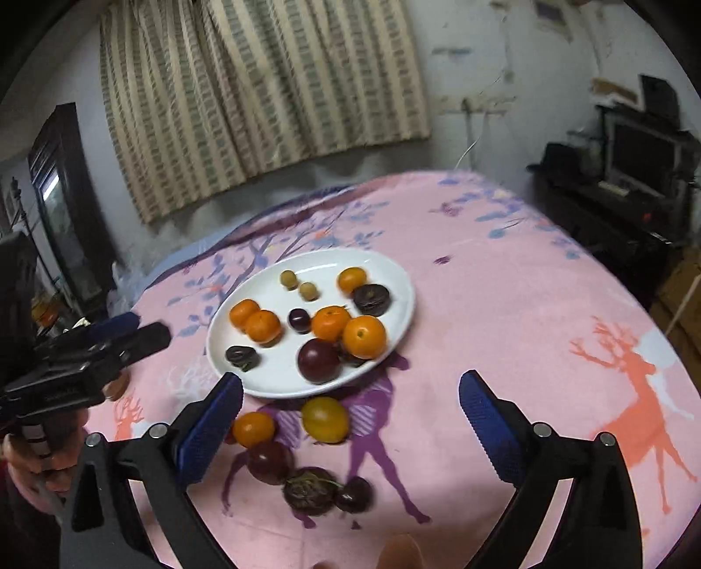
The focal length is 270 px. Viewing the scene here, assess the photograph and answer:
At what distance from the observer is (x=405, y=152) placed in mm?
1012

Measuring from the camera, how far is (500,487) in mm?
136

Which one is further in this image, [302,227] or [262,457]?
[302,227]

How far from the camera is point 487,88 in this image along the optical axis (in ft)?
2.622

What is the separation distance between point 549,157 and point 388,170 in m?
0.731

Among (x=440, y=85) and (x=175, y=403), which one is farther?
(x=440, y=85)

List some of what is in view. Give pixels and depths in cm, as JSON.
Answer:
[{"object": "plate", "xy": [405, 280], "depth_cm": 30.6}]

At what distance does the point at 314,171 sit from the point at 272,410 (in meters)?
1.051

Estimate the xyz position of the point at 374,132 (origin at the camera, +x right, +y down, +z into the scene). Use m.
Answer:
(0.078, -0.591, 0.833)

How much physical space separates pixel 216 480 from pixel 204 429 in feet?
0.607

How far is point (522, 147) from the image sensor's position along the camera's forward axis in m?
0.931

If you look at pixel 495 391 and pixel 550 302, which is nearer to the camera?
pixel 495 391

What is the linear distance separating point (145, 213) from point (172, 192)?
0.726 ft

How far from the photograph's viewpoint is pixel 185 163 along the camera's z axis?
0.935m

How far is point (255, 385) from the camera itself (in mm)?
257

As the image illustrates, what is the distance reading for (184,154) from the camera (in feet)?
2.986

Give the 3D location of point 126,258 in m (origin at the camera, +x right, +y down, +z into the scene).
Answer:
(-1.395, -0.249, 1.219)

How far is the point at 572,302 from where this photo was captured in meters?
0.236
